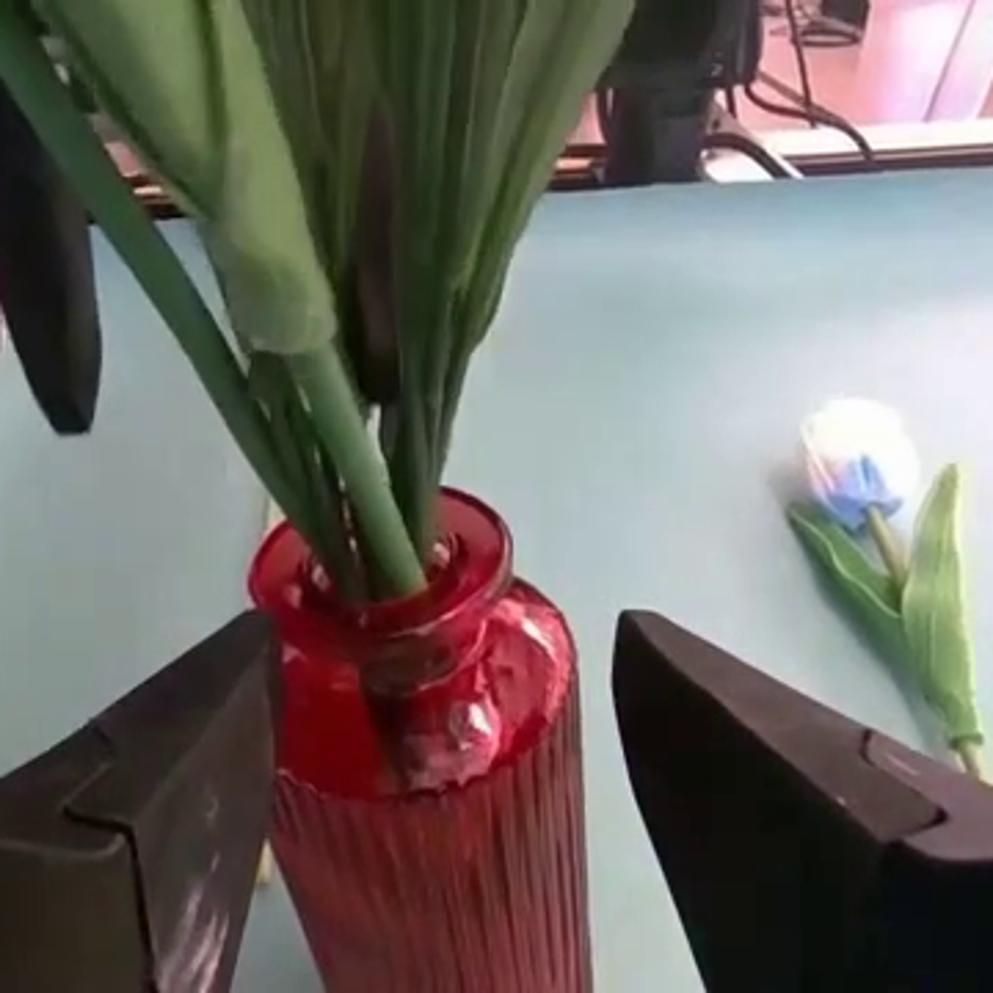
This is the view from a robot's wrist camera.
[request] Is the red vase the wrong answer to 'which is more to the right in this image, the red vase or the broad leaf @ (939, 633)?'
[reply] Yes
[request] To stop the red vase from being pushed sideways into the broad leaf, which side of the red vase should a stopper go on, right or left, as the camera sees it?
[reply] Right
[request] With view-space z negative in front of the camera, would the broad leaf or the red vase have a z of smaller magnitude? Answer the broad leaf or the red vase.
[reply] The red vase
